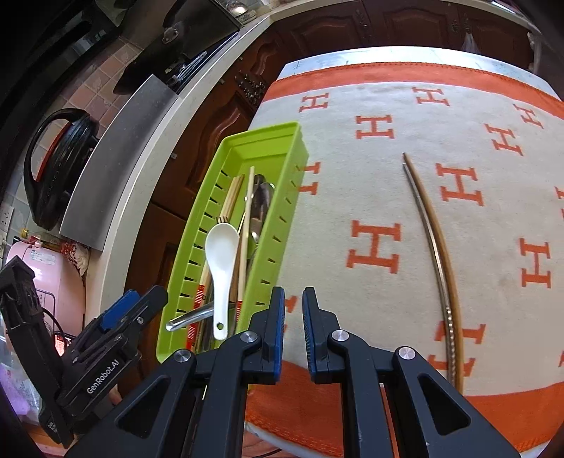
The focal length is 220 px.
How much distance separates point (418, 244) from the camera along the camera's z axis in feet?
0.535

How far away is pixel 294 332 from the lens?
18.7cm

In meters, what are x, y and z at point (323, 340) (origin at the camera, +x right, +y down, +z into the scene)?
(0.013, 0.039, 0.078)

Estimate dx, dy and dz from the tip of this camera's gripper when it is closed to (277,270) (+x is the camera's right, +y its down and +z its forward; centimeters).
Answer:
(-1.5, -0.9, 8.1)

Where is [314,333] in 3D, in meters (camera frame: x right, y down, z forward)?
(0.009, 0.037, 0.082)

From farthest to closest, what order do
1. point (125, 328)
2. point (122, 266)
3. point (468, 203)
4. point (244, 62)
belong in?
point (244, 62) → point (122, 266) → point (468, 203) → point (125, 328)

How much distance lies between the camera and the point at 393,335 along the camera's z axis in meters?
0.149

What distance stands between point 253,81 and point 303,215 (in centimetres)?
52.7

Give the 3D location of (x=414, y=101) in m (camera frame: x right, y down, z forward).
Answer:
(0.161, -0.185, 0.206)

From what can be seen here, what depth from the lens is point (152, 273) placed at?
0.315 m

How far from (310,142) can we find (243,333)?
0.243m

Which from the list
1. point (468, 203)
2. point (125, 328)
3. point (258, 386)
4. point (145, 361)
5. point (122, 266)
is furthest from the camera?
point (145, 361)

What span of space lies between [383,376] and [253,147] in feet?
0.920

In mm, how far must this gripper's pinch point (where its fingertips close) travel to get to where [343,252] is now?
82

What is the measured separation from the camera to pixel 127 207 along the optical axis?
25.0cm

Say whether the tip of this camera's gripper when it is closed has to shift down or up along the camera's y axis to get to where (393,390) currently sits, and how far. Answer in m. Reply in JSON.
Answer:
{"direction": "down", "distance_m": 0.017}

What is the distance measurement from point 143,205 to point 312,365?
329mm

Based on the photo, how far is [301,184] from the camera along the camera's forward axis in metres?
0.236

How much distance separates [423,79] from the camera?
209mm

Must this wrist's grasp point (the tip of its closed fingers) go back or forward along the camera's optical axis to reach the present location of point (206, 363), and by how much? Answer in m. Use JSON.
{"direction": "back", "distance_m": 0.064}

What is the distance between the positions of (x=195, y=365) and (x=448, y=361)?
178 millimetres

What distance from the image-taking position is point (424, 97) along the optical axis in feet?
0.659

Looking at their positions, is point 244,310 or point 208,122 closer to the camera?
point 244,310

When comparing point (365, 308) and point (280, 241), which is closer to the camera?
point (365, 308)

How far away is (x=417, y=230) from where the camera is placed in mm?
167

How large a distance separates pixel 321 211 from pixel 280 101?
0.238 metres
